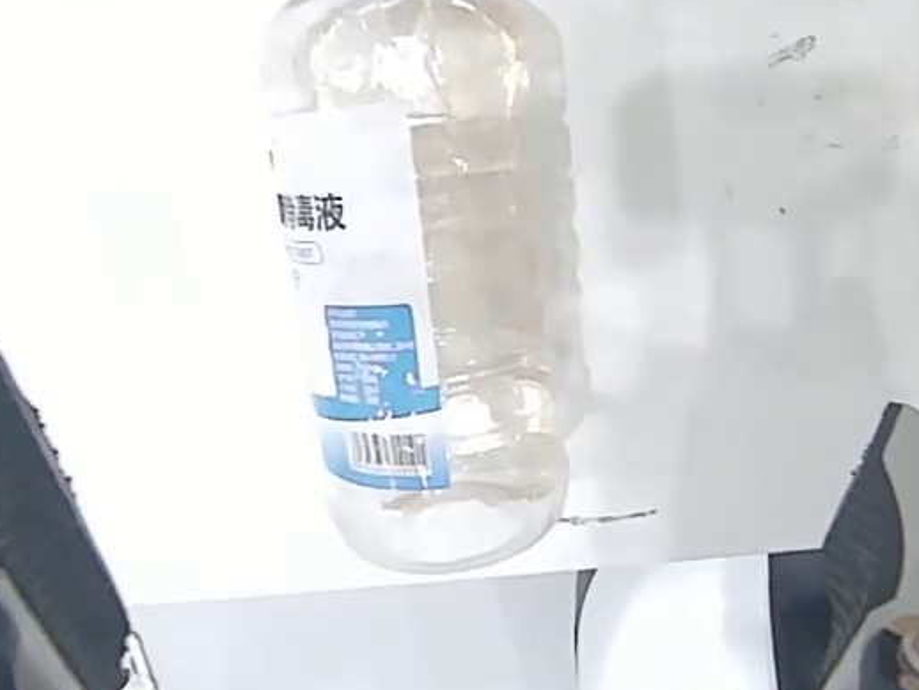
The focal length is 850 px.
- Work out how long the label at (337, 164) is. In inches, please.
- 3.5 inches
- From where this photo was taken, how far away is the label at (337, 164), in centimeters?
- 18.6 centimeters
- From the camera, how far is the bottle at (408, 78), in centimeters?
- 18.7 centimeters
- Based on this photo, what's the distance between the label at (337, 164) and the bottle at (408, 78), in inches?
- 1.0 inches
